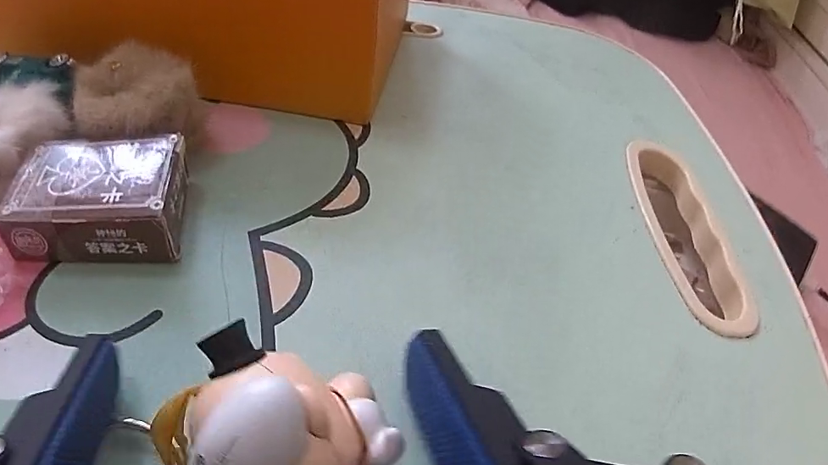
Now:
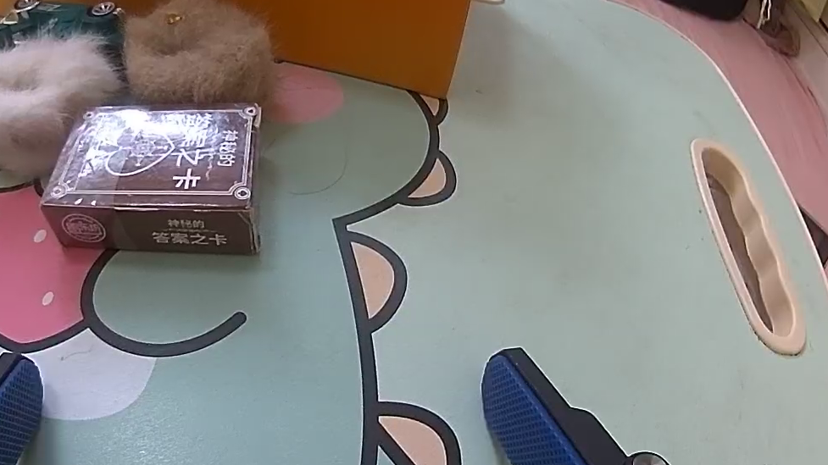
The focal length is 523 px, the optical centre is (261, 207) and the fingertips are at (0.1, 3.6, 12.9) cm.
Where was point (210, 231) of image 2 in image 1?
[132, 240]
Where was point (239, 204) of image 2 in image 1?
[153, 213]
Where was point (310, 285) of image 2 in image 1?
[222, 287]
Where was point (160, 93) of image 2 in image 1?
[98, 128]
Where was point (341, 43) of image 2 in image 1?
[270, 81]
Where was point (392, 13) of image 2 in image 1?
[310, 49]
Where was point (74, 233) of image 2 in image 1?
[21, 246]
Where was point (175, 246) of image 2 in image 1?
[105, 256]
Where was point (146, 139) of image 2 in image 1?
[82, 165]
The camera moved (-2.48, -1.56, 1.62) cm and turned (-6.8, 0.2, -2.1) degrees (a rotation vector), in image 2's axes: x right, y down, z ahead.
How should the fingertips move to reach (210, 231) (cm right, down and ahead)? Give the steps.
In image 1: (132, 240)
Lens distortion: small
With the camera's turn undone = (132, 240) rotated by (6.8, -0.2, 2.1) degrees = (130, 173)
Shift in x = 130 - 210 = -80 px
Pixels from centre = 130 - 261 = -131 px
Depth = (focal length * move right - pixels from centre * move ahead) / shift = (523 * (-2.48) - (-131) * 1.62) / (-80) = (-1297.04 - (-212.22)) / (-80) = -1084.82 / (-80) = 13.6 cm
Right of the camera = (x - centre x) * depth / focal length = (210 - 261) * 13.6 / 523 = -1.3 cm
Down from the camera = (y - centre y) * depth / focal length = (231 - 207) * 13.6 / 523 = 0.6 cm
Offset = (right, down, depth) - fingertips = (-1.3, 0.6, 13.6) - (0.1, 3.6, 12.9) = (-1.4, -3.0, 0.7) cm
Would the fingertips close on that exact spot? no
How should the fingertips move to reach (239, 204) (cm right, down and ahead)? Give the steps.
In image 1: (153, 213)
Lens distortion: small
With the camera's turn undone = (153, 213) rotated by (6.8, -0.2, 2.1) degrees = (151, 147)
Shift in x = 151 - 239 = -88 px
Pixels from centre = 151 - 261 = -110 px
Depth = (focal length * move right - pixels from centre * move ahead) / shift = (523 * (-2.48) - (-110) * 1.62) / (-88) = (-1297.04 - (-178.2)) / (-88) = -1118.84 / (-88) = 12.7 cm
Right of the camera = (x - centre x) * depth / focal length = (239 - 261) * 12.7 / 523 = -0.5 cm
Down from the camera = (y - centre y) * depth / focal length = (204 - 207) * 12.7 / 523 = -0.1 cm
Offset = (right, down, depth) - fingertips = (-0.5, -0.1, 12.7) - (0.1, 3.6, 12.9) = (-0.6, -3.7, -0.2) cm
Would the fingertips close on that exact spot? no
